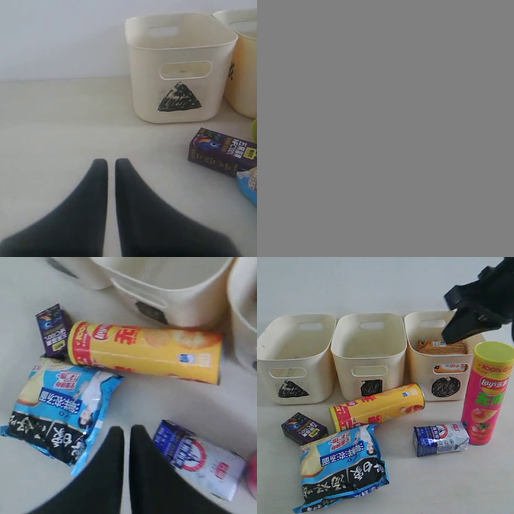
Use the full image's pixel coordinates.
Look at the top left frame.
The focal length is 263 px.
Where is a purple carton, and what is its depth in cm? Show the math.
Pixel: (225, 151)
Edge pixels: (218, 172), (229, 135)
Size in the image = sqrt((229 - 218)^2 + (172 - 135)^2) = 39 px
Physical size: about 5.5 cm
Depth = focal length * physical size / size in the image = 263 * 5.5 / 39 = 37.1 cm
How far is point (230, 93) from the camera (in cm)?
51.0
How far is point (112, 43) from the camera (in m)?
0.656
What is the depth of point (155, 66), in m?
0.414
